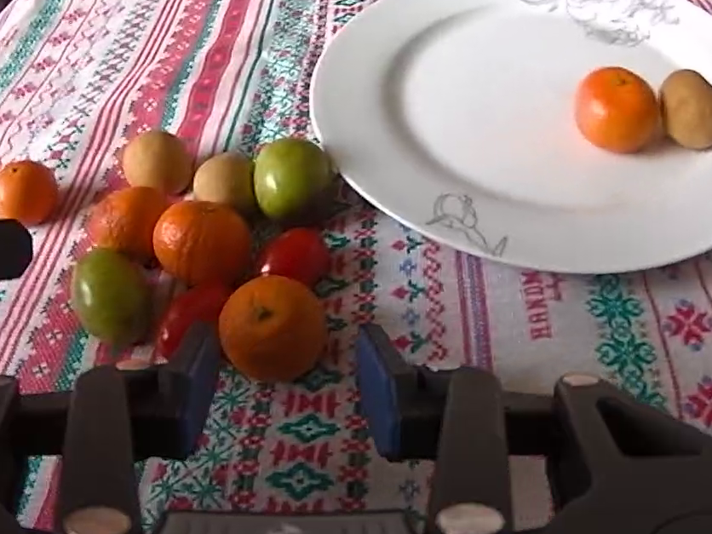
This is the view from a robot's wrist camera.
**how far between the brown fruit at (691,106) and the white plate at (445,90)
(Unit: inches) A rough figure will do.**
4 in

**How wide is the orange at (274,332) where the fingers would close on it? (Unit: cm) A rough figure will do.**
3 cm

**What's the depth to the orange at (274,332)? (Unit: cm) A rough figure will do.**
18 cm

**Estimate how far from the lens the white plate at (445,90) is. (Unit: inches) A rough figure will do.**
11 in

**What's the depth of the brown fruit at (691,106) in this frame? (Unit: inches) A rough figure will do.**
8 in

